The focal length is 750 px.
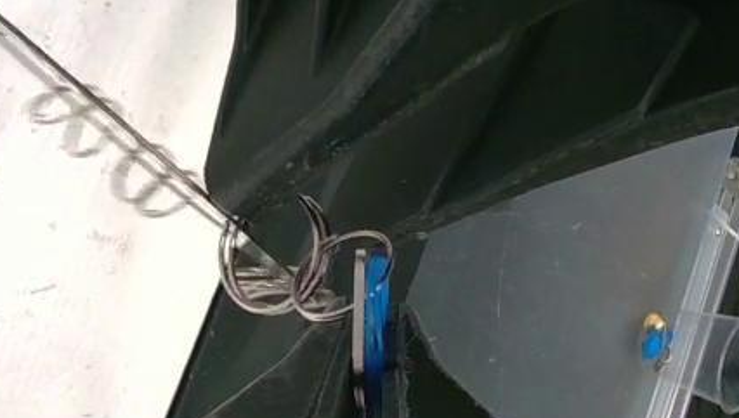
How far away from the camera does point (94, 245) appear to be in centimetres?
37.2

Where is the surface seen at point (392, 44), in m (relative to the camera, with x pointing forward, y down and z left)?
(0.096, -0.021, -0.003)

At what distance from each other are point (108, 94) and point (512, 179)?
288 millimetres

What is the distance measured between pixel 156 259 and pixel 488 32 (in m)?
0.33

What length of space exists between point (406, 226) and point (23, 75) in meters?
0.27

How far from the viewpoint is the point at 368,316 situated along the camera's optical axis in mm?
119

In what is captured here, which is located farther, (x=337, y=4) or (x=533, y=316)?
(x=533, y=316)

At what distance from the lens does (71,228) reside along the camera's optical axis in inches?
14.36

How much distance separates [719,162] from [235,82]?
74.2 cm

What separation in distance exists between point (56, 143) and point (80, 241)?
49mm

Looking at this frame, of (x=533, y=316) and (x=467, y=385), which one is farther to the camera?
(x=533, y=316)

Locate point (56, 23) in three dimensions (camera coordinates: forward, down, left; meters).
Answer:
(0.349, -0.084, 0.142)

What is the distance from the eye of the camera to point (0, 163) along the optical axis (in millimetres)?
342

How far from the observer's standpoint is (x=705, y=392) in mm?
674

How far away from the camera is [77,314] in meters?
0.37

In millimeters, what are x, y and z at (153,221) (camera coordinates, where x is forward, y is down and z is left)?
(390, 7, 110)

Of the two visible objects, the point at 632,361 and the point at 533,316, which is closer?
the point at 533,316

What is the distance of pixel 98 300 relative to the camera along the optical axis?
0.38 meters

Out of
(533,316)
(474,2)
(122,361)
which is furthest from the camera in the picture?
(533,316)

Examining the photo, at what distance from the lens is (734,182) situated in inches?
30.89

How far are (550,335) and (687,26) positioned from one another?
0.54 m

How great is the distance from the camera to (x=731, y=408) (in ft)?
2.17

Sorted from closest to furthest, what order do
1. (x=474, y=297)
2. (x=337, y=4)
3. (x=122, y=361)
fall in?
(x=337, y=4), (x=122, y=361), (x=474, y=297)
